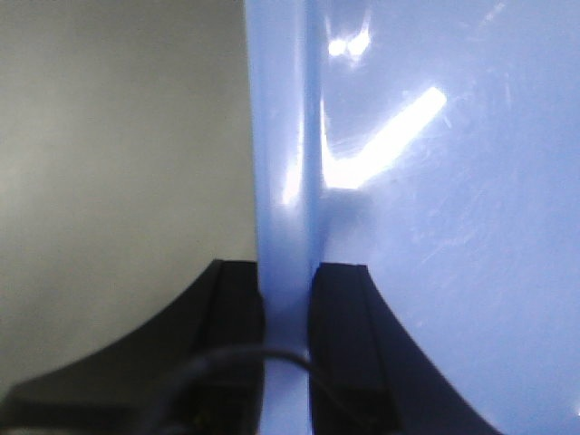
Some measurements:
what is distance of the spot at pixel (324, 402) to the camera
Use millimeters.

75 millimeters

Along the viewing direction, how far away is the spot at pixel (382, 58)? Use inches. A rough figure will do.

6 inches

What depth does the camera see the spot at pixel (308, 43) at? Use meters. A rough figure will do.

0.10 meters

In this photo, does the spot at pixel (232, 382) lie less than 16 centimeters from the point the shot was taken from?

yes

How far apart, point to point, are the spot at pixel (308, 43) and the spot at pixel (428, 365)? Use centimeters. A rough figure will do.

7 centimeters

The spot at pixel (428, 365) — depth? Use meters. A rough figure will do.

0.07 meters

